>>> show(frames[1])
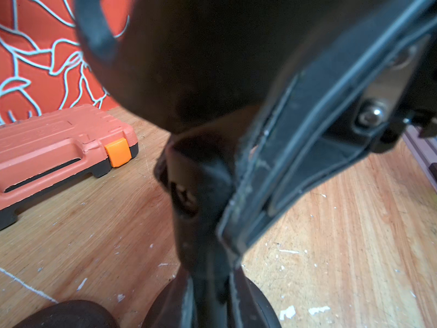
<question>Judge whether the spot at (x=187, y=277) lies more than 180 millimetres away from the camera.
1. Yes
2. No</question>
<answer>2. No</answer>
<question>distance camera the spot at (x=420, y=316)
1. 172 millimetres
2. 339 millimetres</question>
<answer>1. 172 millimetres</answer>
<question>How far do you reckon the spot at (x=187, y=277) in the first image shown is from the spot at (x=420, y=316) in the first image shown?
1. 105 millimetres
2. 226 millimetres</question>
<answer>2. 226 millimetres</answer>
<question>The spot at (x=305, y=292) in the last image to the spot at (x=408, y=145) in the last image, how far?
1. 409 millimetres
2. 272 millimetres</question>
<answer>1. 409 millimetres</answer>
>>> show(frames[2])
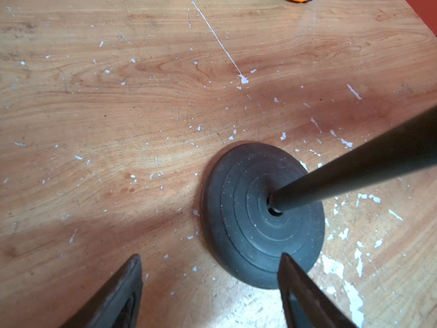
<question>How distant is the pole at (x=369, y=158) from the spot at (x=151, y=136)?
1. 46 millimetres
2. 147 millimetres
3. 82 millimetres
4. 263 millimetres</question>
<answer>2. 147 millimetres</answer>
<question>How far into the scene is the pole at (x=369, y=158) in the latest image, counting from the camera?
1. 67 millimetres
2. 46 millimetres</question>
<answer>1. 67 millimetres</answer>
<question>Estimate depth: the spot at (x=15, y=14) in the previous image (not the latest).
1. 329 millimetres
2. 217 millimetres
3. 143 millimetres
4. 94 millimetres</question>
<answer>1. 329 millimetres</answer>
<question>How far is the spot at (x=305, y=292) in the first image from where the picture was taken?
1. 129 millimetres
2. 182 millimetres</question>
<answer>2. 182 millimetres</answer>
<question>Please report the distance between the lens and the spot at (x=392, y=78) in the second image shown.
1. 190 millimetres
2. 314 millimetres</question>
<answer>2. 314 millimetres</answer>
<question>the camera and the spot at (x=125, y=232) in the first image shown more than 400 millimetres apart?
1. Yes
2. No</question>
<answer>2. No</answer>
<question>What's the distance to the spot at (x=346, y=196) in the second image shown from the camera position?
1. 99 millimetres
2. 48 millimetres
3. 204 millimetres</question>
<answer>3. 204 millimetres</answer>
